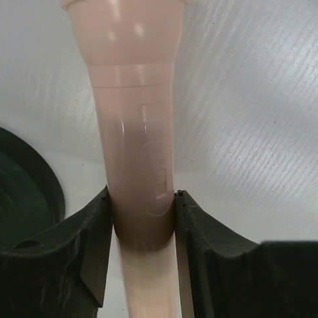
How far away is the beige-pink toy microphone located at [137, 132] from the hand's fingertips in cm? Roughly is fine.
5 cm
